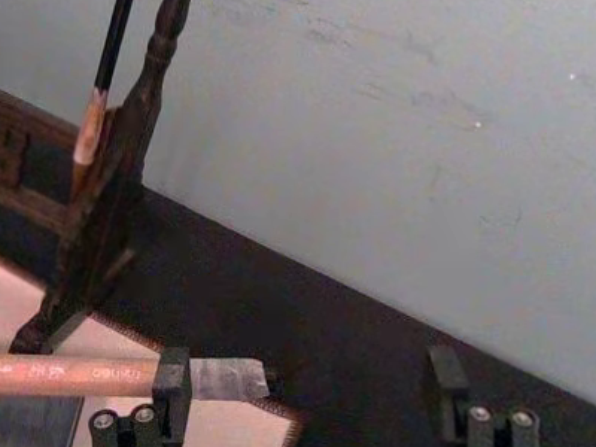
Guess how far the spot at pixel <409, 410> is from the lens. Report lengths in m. about 0.368 meters
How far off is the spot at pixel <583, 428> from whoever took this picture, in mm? about 416 millimeters
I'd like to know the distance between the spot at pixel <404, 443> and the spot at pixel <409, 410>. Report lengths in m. about 0.027 meters
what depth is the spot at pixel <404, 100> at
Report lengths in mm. about 398 millimeters
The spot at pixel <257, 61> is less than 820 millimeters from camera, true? yes
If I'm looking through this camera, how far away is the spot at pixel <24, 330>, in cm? about 27.8 centimeters
